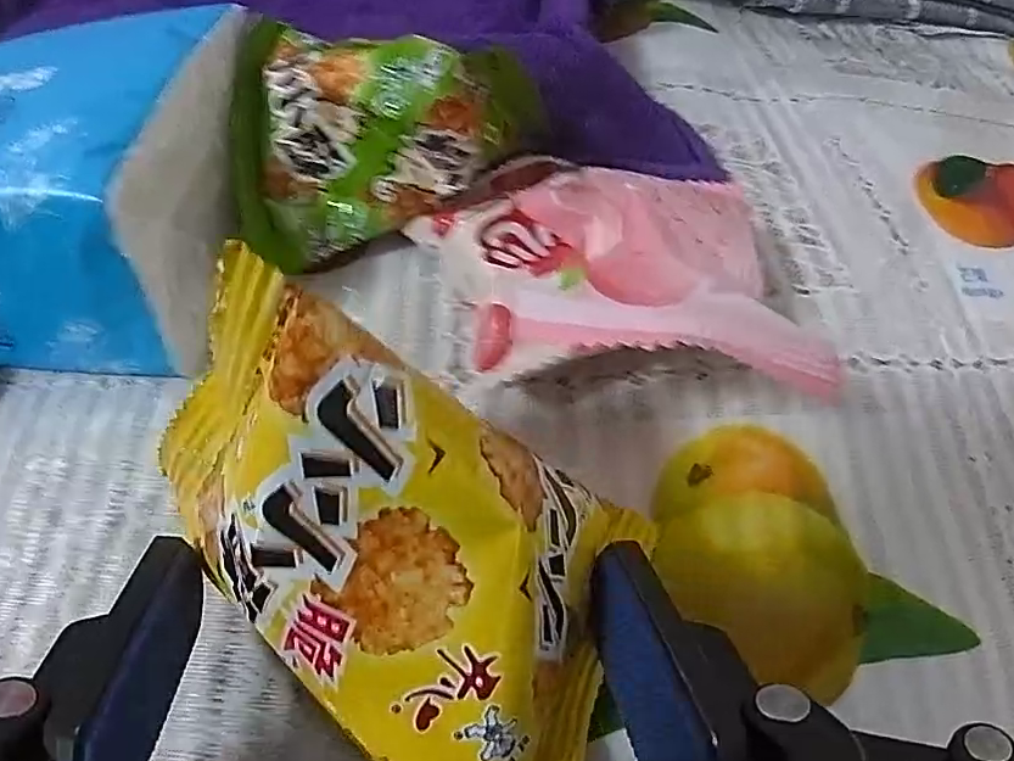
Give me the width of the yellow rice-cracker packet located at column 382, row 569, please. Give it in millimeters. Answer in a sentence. I'd put it at 41 millimetres.
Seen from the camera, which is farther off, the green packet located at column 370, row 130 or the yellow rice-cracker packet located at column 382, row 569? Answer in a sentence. The green packet sits farther back.
